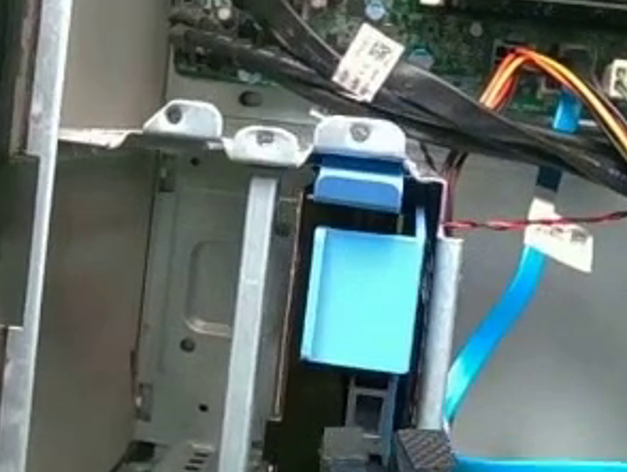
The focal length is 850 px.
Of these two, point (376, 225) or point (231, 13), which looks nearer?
point (376, 225)

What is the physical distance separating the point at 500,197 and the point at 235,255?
110 mm

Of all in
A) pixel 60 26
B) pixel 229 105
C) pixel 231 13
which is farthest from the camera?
pixel 229 105

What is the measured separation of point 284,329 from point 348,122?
4.3 centimetres

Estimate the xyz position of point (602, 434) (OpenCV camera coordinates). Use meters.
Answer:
(0.108, 0.074, 0.324)

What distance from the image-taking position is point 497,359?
324mm

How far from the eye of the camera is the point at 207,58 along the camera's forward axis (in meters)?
0.290

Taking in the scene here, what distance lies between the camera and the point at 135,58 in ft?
0.880

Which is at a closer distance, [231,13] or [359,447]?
[359,447]

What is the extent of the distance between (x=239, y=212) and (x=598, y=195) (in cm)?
13.1

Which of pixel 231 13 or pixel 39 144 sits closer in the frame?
pixel 39 144

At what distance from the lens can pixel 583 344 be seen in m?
0.320

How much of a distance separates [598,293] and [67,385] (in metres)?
0.191

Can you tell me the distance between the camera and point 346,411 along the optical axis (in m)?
0.172

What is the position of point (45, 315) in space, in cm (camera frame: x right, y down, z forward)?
(-7.0, 2.0, 22.5)

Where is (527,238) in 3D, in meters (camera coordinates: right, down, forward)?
(0.063, 0.000, 0.248)

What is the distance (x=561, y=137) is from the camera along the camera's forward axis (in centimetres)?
24.7

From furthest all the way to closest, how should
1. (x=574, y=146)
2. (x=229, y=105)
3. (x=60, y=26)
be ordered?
(x=229, y=105) → (x=574, y=146) → (x=60, y=26)

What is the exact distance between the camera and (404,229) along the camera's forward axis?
0.171 meters

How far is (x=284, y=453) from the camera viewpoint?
173 mm

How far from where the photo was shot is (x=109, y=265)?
277 mm

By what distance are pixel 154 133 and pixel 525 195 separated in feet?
0.441
